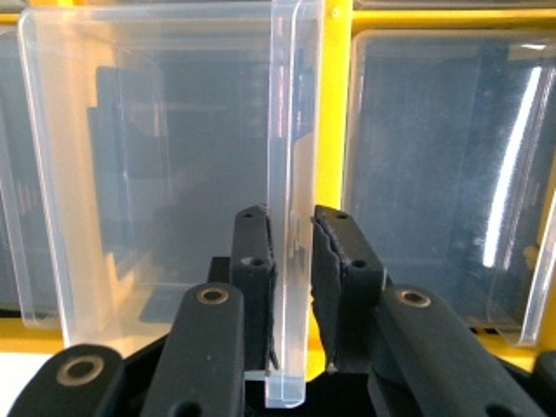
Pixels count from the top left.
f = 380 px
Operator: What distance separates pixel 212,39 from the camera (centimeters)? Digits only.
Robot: 11.1
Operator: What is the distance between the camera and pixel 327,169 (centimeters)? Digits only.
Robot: 13.3
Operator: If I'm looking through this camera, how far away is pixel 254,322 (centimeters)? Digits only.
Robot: 7.8
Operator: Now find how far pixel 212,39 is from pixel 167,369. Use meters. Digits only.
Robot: 0.094
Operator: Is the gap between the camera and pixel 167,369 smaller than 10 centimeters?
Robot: Yes.
